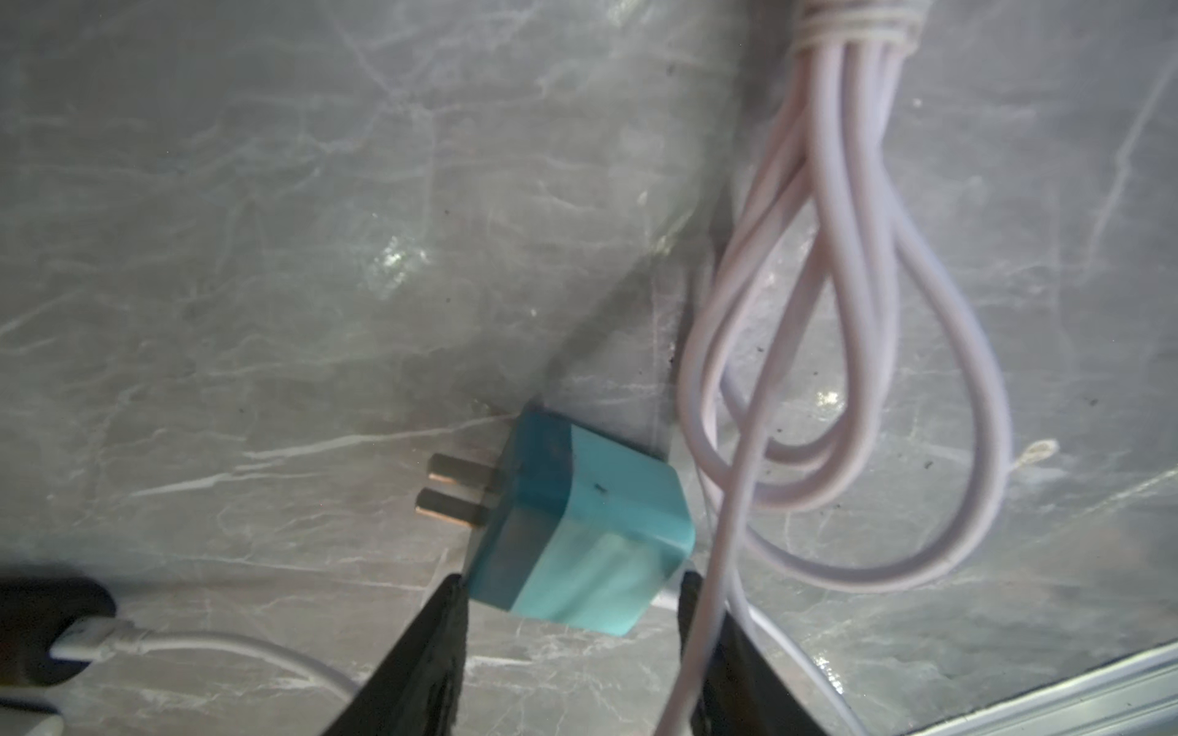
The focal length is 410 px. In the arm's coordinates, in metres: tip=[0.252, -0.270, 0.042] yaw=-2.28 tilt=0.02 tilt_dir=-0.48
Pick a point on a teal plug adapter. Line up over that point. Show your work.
Teal plug adapter: at (580, 522)
Spot straight below the gripper: (577, 593)
Offset right in the picture ≈ 0.001 m
Offset up in the picture ≈ 0.021 m
Picture right, in the arm's axes = (cos(yaw), sin(yaw)) = (cos(-2.28), sin(-2.28)) = (-0.651, -0.759)
Picture up, in the arm's axes = (-sin(yaw), cos(yaw)) = (0.759, -0.651)
Move = offset right · picture right + offset up · picture up = 0.001 · (-0.651, -0.759) + 0.021 · (0.759, -0.651) = (0.015, -0.014) m
Goal = tip + move = (0.252, -0.270) + (0.015, -0.014) = (0.267, -0.284) m
Distance to move = √(0.015² + (-0.014)²) = 0.021 m
Lined up already (within 0.02 m)? 0.021 ≥ 0.02, so no
